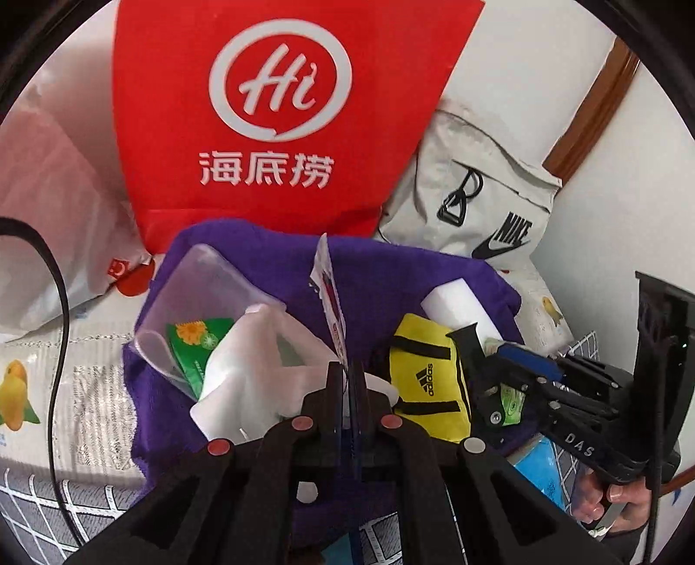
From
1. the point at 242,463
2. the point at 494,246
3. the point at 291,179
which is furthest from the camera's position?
the point at 494,246

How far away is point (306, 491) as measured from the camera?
0.381 feet

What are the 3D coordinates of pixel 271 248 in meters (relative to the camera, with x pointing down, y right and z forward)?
(-0.043, -0.057, 0.206)

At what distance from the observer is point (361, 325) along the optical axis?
0.744 ft

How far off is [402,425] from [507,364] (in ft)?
0.421

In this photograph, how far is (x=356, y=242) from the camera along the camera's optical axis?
0.768 feet

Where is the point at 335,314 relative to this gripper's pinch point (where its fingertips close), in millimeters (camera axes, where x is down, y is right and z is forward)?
(-28, -4, 5)

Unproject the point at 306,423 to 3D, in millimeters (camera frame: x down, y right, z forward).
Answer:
(38, -12, 78)

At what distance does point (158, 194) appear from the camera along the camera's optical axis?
0.504 feet

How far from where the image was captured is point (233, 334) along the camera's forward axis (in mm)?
124

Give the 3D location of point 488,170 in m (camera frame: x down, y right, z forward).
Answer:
(-0.140, 0.153, 0.227)

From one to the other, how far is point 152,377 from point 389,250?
0.218m

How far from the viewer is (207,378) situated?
0.112 m

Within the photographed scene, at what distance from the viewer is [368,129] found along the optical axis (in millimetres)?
158

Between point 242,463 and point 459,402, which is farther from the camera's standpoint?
point 459,402

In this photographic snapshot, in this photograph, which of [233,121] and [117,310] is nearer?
[233,121]

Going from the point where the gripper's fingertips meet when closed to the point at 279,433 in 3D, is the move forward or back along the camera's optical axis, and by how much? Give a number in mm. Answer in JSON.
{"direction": "back", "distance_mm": 57}

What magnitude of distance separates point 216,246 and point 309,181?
87 millimetres

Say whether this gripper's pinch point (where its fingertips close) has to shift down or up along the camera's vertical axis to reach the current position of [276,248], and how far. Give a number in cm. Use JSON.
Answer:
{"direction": "up", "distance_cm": 7.8}

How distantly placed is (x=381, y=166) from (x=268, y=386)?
175 mm

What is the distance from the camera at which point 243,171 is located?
0.532 ft

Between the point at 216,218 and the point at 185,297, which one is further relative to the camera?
the point at 216,218

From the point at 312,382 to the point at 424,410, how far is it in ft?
0.316

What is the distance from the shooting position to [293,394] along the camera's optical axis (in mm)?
121

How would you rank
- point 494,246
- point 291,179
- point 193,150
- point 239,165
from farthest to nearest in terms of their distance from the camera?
1. point 494,246
2. point 291,179
3. point 239,165
4. point 193,150

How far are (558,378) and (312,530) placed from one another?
0.188 meters

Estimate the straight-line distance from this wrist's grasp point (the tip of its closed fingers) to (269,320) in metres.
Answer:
0.050
